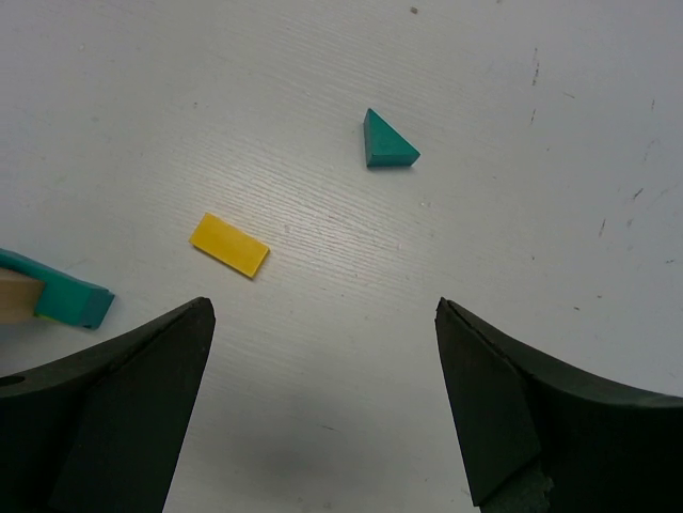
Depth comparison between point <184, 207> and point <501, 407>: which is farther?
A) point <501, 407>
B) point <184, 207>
B)

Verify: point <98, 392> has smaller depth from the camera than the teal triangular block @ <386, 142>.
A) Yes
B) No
A)

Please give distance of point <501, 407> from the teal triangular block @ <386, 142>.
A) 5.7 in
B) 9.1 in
B)

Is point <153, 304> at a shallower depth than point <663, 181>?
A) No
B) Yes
B)

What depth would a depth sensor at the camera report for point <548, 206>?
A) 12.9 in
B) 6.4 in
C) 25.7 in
A)

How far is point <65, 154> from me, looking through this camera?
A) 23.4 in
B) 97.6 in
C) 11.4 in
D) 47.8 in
C)

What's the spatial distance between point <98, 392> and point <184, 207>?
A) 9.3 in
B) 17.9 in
A)

